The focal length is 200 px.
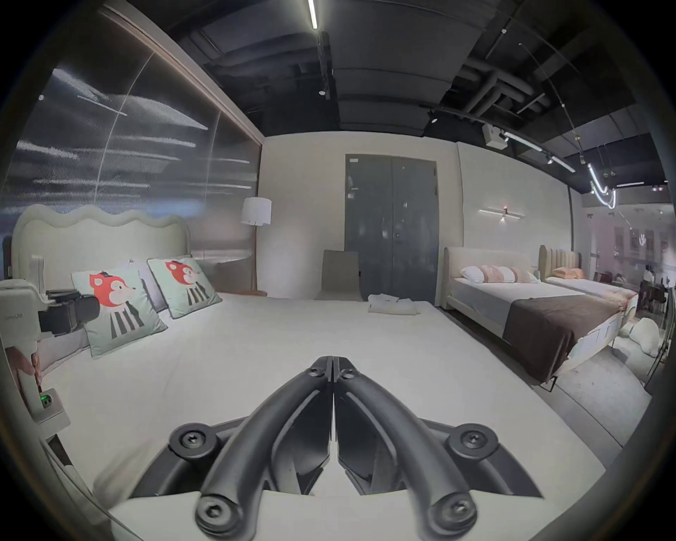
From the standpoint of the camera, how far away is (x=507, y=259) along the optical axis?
2.52 meters

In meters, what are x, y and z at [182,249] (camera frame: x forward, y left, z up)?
(1.362, 1.321, 0.188)

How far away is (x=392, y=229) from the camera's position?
2850 mm

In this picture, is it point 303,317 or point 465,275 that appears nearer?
point 303,317

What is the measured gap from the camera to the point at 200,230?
5.582 ft

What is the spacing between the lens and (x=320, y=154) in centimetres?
276.6

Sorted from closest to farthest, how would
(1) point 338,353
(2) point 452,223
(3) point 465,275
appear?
(1) point 338,353 → (3) point 465,275 → (2) point 452,223

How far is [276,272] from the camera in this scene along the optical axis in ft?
9.66

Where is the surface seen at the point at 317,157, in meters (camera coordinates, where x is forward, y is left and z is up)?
(2.773, 0.317, 1.764)

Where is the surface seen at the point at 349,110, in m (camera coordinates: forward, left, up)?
(2.186, -0.164, 2.228)

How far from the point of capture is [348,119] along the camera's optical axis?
2429 millimetres

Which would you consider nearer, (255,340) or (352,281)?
(255,340)

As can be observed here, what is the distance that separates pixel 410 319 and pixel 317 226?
2197mm

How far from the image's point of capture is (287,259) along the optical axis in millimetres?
2926

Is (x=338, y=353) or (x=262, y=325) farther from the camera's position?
(x=262, y=325)

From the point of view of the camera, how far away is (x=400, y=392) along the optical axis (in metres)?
0.46

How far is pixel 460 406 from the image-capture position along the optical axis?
14.28 inches

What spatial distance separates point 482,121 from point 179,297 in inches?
150.63

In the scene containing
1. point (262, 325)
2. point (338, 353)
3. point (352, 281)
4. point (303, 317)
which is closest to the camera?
point (338, 353)

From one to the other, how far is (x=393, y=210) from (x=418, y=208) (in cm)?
41.1

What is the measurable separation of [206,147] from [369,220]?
7.646ft

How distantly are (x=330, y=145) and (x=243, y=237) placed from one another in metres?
1.92

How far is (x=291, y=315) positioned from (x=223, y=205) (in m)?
1.83
